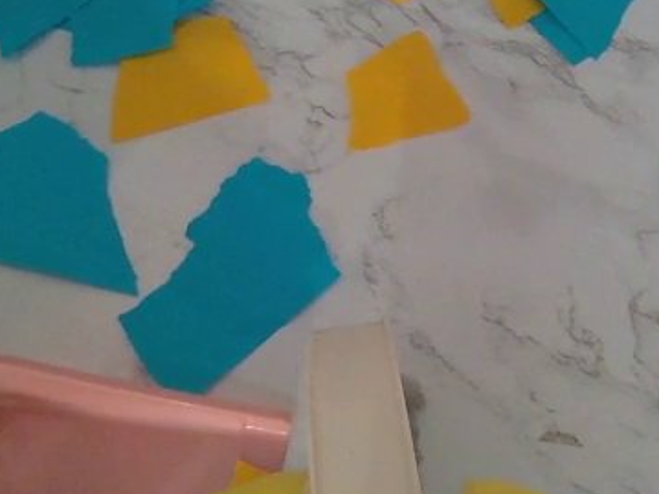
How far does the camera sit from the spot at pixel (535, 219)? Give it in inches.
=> 10.9 inches
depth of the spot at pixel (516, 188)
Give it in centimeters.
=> 28.3 centimeters
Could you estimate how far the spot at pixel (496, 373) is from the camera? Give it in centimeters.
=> 25.4 centimeters
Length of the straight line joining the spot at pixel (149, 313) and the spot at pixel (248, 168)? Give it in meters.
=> 0.068 meters
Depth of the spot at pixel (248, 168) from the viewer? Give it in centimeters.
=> 29.2 centimeters
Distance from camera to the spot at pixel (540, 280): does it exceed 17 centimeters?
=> yes
